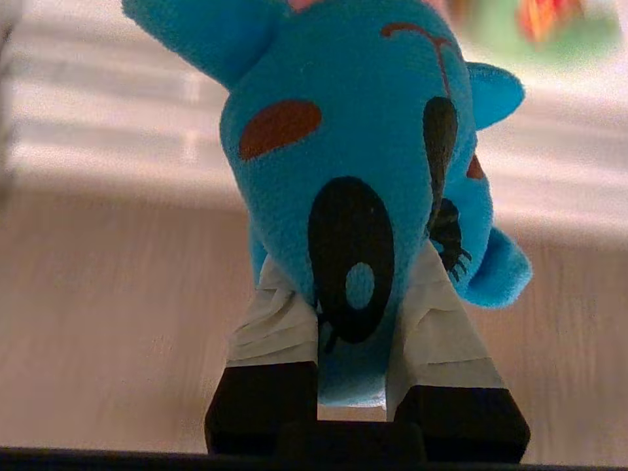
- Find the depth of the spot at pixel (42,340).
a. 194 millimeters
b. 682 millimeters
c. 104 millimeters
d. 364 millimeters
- d
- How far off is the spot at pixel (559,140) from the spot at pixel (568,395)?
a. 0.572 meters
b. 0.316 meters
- b
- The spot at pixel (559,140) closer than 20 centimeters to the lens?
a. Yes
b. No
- b
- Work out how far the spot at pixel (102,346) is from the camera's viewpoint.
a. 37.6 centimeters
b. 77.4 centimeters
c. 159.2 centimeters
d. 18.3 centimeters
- a
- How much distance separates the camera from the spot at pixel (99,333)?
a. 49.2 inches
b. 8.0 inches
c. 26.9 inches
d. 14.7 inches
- d
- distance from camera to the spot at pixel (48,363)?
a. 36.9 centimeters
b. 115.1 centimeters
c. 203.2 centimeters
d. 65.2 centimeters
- a
